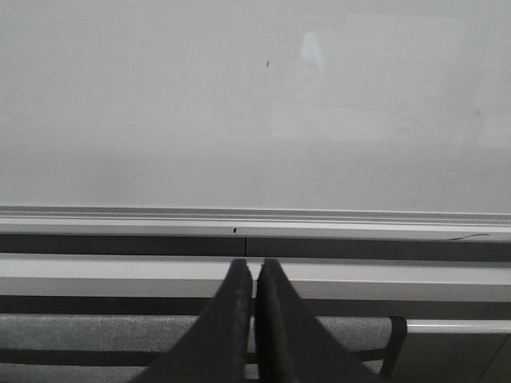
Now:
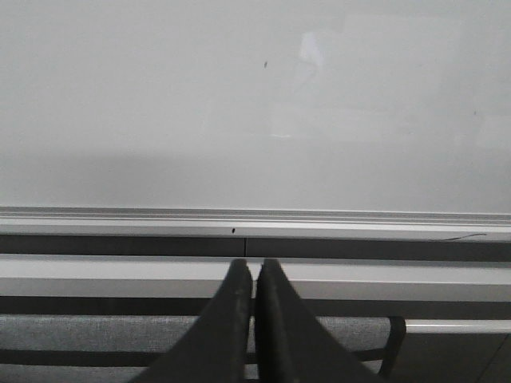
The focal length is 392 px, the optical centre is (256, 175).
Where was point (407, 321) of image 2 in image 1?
[409, 321]
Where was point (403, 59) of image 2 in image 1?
[405, 59]
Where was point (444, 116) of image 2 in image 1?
[446, 116]
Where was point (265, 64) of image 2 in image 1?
[267, 63]
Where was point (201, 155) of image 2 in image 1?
[202, 154]
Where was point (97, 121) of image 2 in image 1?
[98, 121]
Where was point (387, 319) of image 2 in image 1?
[388, 319]
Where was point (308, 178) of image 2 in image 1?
[309, 178]
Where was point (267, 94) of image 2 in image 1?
[268, 94]
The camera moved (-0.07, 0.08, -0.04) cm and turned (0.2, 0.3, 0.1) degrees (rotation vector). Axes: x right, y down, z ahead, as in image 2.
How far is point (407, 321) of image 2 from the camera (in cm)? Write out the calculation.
Same point in image 1: (409, 321)
Lens distortion: small
Corrected for the turn = (409, 321) rotated by (-0.2, -0.3, -0.1) degrees = (407, 322)
Disparity in y = 322 - 321 = 1 px, too small to triangulate
Estimated depth ≈ 29.7 cm
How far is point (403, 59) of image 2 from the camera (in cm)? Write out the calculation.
Same point in image 1: (405, 59)
Lens distortion: small
Corrected for the turn = (405, 59) rotated by (-0.2, -0.3, -0.1) degrees = (402, 60)
Disparity in x = 402 - 403 = -1 px, too small to triangulate
Estimated depth ≈ 21.1 cm
